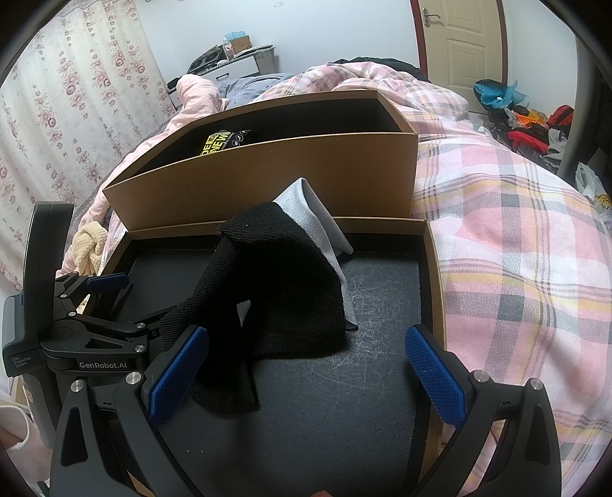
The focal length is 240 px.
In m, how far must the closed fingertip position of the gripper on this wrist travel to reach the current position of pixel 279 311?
0.024

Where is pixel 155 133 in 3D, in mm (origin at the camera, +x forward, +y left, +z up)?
(1395, 1208, 1015)

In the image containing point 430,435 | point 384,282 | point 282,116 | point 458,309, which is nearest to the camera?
point 430,435

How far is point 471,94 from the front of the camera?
1290 millimetres

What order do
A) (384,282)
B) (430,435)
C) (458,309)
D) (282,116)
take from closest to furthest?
(430,435)
(458,309)
(384,282)
(282,116)

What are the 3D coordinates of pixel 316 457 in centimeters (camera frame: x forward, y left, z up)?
(9.7, -0.6, -11.1)

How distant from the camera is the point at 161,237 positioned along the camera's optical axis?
22.5 cm

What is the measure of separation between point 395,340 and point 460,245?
3.11 inches

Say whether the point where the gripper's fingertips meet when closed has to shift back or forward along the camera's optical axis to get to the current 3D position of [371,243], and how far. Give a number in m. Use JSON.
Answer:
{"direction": "forward", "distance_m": 0.046}

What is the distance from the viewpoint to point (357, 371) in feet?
0.411

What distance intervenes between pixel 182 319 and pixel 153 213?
171 millimetres

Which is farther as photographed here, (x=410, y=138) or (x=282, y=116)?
(x=282, y=116)

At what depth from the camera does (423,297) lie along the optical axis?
14.1cm

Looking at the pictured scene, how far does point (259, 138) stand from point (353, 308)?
1.000 ft

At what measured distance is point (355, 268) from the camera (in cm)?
16.7

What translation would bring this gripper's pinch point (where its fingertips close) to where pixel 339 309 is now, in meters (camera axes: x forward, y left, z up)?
(0.005, -0.019, 0.008)

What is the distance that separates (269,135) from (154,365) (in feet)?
1.134

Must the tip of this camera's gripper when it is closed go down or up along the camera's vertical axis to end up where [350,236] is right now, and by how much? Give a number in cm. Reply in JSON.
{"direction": "up", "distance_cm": 5.5}

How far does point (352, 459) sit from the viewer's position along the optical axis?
9.3 cm

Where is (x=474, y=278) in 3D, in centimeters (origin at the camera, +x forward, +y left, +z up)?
(11.7, -10.4, -1.1)

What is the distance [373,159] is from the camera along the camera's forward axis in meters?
0.144

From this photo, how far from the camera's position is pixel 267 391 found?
0.128m

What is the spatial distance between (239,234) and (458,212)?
16.8 centimetres

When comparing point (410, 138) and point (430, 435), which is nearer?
point (430, 435)

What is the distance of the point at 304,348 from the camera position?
5.40 inches

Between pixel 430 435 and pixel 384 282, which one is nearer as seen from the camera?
pixel 430 435

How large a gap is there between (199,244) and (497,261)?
0.818 ft
